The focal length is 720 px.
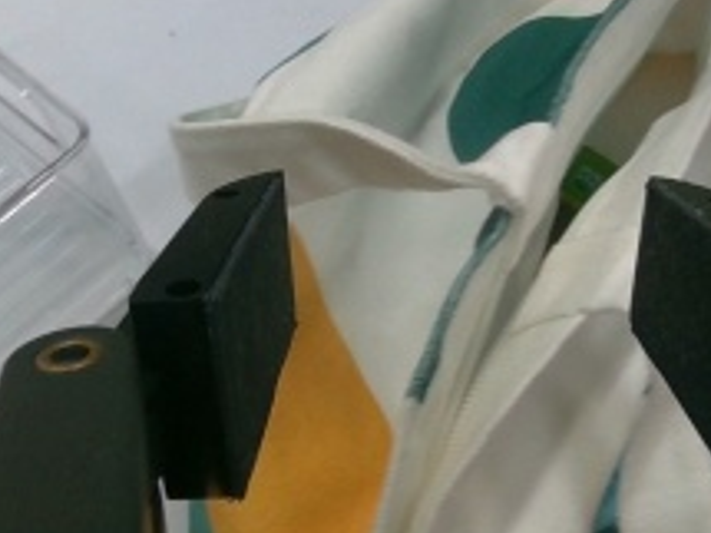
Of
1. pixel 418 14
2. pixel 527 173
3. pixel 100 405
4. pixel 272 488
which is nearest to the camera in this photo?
pixel 100 405

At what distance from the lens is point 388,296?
0.270 metres

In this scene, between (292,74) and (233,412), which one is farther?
(292,74)

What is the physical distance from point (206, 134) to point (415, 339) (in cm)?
11.7

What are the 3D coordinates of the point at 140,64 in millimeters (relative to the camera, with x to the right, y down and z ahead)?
(-98, -93, 339)

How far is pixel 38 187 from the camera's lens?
21.2 cm

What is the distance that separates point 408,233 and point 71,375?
0.712ft

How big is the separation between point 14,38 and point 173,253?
31.3cm

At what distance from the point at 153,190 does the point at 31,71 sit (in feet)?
0.304

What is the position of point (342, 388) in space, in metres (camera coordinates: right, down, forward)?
(-0.003, 0.032, 0.193)

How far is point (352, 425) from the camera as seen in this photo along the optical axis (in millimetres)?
189

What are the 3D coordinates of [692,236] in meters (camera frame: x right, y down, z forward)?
(0.044, -0.004, 0.091)

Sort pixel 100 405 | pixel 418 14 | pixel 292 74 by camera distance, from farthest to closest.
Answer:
pixel 418 14 → pixel 292 74 → pixel 100 405

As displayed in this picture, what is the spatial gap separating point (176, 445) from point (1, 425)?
21mm

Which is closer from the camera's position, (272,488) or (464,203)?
(272,488)

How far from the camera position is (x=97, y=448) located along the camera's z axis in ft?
0.211

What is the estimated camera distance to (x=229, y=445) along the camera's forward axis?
0.271 feet

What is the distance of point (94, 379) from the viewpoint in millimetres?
73

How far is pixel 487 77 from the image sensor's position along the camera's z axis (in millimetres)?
288

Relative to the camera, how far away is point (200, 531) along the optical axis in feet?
0.755

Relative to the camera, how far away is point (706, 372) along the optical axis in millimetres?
87

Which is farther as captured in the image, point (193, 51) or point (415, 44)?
point (193, 51)

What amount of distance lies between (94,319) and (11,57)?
0.486ft
